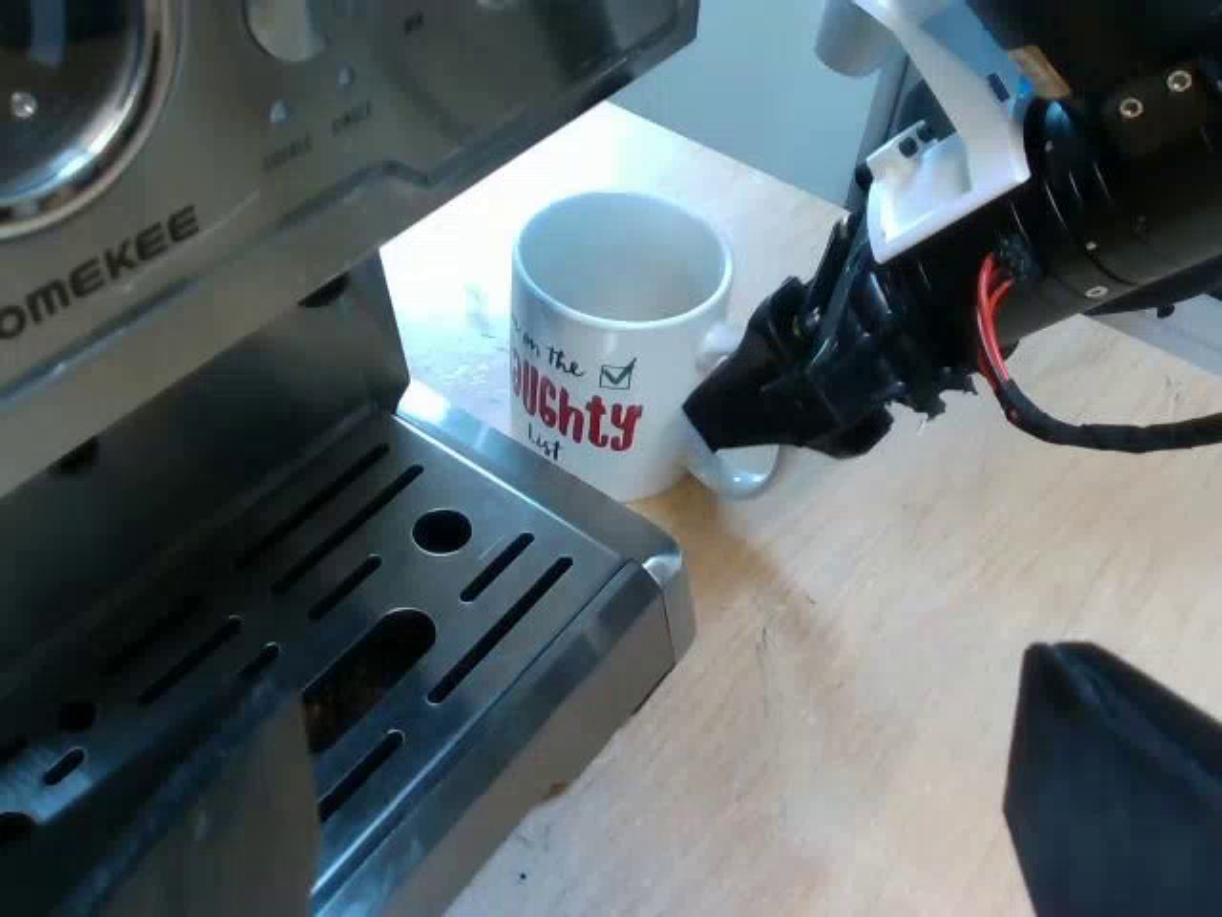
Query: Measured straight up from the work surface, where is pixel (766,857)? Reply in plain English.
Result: Its height is 0mm.
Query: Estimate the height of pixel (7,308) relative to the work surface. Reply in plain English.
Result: It's 250mm up.
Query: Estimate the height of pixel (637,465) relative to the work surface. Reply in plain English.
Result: It's 23mm up.
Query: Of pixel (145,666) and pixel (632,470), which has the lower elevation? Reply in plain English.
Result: It's pixel (632,470).
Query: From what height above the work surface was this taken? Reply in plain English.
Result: The camera is at 346mm.
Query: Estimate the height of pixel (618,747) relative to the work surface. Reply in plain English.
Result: It's 0mm up.
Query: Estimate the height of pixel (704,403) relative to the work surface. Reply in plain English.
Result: Its height is 65mm.
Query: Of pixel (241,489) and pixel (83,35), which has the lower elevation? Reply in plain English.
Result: It's pixel (241,489).
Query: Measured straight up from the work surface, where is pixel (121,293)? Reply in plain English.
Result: It's 244mm up.
